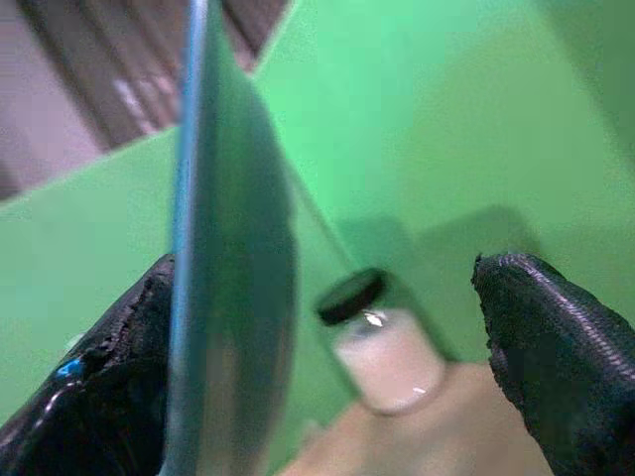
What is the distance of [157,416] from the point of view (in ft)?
0.216

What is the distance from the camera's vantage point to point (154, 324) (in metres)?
0.070

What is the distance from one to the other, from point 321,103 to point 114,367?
1.466 ft

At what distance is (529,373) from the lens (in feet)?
0.247

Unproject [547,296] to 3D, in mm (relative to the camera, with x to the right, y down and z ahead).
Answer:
(43, 12, 74)

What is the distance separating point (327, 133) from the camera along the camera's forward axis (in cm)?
49.0

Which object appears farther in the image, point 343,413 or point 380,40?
point 343,413

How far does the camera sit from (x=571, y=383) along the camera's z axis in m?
0.064

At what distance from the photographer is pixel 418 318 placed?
0.531 m

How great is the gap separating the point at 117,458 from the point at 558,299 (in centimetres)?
7.8

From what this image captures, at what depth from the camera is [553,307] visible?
7.2cm

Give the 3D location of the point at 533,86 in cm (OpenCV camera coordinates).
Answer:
(15.7, -10.7, 29.2)

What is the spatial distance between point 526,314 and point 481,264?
2.4cm

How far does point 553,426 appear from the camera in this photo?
2.73 inches

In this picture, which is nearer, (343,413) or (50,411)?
(50,411)

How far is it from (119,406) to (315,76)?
45.1cm

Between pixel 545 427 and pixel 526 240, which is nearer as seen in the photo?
pixel 545 427

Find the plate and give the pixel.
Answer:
(229, 298)
